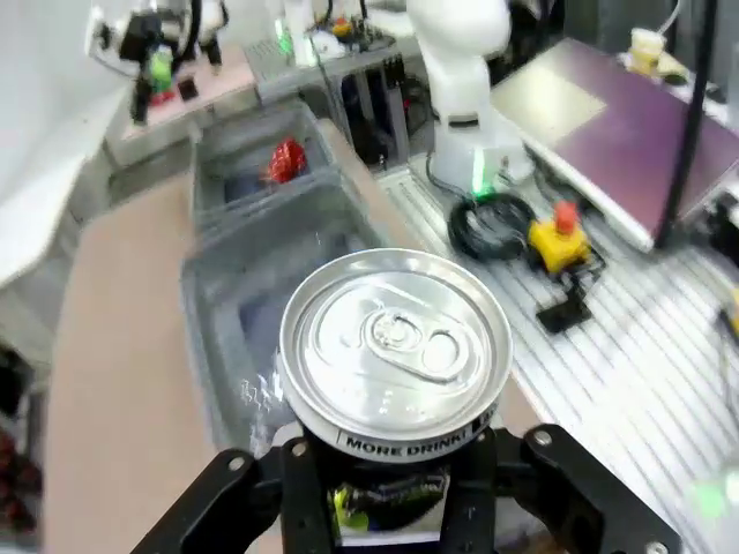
Camera-to-black-and-blue can at [395, 345] range? Measure in inches. Answer in a sentence.
Answer:
In camera coordinates, the black-and-blue can at [395, 345] has a depth of 4.1 inches.
What is the true 3D distance from the black-and-blue can at [395, 345] to the spot at [714, 194]? Measure in inches. Answer in a sentence.
Answer:
The distance separating the black-and-blue can at [395, 345] and the spot at [714, 194] is roughly 29.8 inches.
Based on this photo, what's the distance between the spot at [120, 464] and the spot at [472, 307]? Measure in inches. Answer in a sentence.
Answer:
The straight-line distance between the spot at [120, 464] and the spot at [472, 307] is 18.6 inches.
the depth at the spot at [77, 74]? Measure in inches. Answer in a sentence.
Answer:
The range from the camera to the spot at [77, 74] is 89.3 inches.
